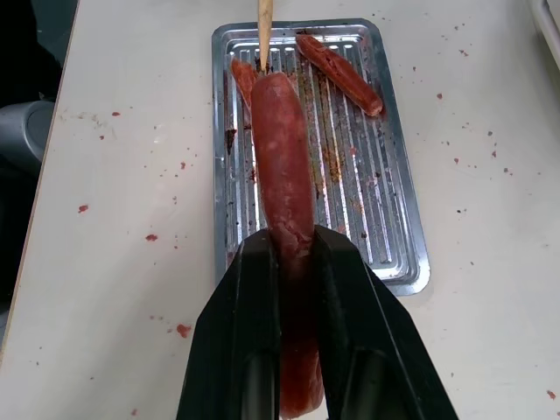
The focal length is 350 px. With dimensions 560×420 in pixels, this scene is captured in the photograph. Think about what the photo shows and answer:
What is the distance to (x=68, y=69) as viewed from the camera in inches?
11.23

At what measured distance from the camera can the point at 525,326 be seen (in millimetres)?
218

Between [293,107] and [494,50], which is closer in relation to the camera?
[293,107]

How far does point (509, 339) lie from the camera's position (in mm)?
216

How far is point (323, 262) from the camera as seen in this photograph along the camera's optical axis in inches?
3.04

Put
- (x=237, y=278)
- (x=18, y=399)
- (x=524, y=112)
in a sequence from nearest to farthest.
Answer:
(x=237, y=278)
(x=18, y=399)
(x=524, y=112)

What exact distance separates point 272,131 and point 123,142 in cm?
21.2

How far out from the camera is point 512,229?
23.8 centimetres

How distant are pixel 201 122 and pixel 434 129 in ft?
0.585

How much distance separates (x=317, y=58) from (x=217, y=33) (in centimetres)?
8.4

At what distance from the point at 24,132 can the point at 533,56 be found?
0.489m

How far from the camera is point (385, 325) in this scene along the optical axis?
0.061 metres

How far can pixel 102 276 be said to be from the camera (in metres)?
0.233

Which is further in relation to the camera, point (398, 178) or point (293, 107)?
point (398, 178)

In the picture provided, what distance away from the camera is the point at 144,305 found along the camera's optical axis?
0.227m

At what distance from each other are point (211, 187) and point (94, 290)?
10.4 cm

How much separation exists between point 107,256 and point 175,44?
0.603 feet

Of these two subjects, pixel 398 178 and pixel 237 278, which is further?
pixel 398 178

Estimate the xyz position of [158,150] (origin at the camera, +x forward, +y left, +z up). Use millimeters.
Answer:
(262, 87, 44)

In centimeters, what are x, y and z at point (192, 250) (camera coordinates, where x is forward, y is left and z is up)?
(23.8, 5.5, -2.8)

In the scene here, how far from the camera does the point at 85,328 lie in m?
0.223

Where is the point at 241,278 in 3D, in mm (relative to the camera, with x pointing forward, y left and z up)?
(71, 7, -14)

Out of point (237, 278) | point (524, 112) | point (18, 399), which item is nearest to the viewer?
point (237, 278)
